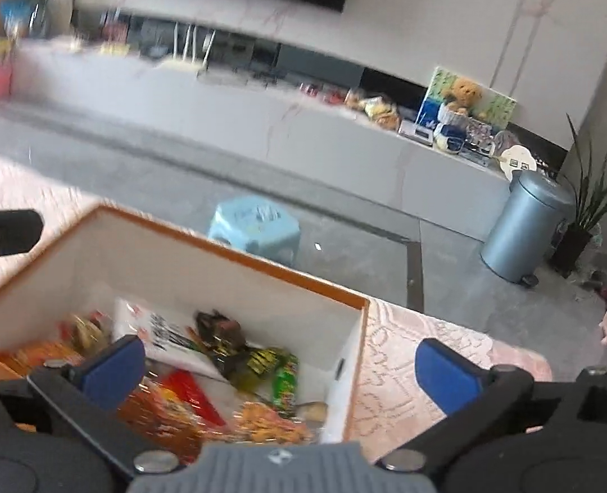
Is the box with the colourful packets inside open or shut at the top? The box is open at the top.
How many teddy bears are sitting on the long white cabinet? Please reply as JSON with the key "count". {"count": 1}
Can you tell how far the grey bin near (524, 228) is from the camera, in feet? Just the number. 4.6
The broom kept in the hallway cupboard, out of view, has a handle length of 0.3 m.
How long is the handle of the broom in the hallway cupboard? The broom's handle is 0.3 m long.
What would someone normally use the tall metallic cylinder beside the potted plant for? Holding rubbish
